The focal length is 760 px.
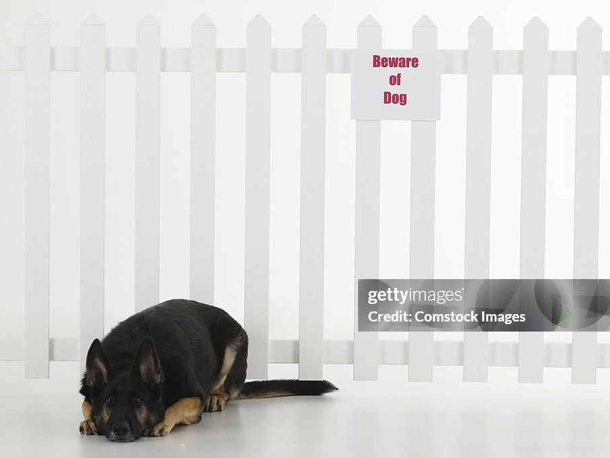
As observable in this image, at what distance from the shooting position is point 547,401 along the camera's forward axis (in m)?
3.96

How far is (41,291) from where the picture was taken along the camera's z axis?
4134 millimetres

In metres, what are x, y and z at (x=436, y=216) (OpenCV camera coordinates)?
(1.01, -0.10, 5.91)

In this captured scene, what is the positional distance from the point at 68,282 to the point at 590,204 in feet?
12.5

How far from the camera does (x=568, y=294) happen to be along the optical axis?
4148mm

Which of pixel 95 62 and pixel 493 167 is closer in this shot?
pixel 95 62

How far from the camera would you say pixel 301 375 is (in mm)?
4110

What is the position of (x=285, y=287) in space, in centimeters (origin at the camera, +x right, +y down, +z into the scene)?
(-15, 45, 588)

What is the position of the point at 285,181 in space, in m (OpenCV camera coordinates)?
(-0.15, -0.35, 5.74)

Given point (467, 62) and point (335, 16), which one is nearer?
point (467, 62)

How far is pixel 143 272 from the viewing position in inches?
161

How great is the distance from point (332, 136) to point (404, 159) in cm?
58

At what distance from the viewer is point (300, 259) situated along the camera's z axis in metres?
4.09

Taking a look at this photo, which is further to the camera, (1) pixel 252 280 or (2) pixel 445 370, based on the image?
(2) pixel 445 370

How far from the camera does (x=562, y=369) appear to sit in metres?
5.40

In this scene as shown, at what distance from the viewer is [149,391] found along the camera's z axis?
2.98 m

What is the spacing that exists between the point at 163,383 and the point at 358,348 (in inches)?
52.4

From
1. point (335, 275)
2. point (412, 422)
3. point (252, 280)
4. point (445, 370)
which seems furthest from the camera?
point (335, 275)

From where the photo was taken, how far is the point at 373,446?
3021mm

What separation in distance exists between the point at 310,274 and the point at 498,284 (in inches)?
40.2

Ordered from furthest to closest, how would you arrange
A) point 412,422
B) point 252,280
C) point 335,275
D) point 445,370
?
point 335,275, point 445,370, point 252,280, point 412,422

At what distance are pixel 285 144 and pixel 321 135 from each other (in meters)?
1.81

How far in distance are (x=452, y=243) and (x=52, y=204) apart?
309cm
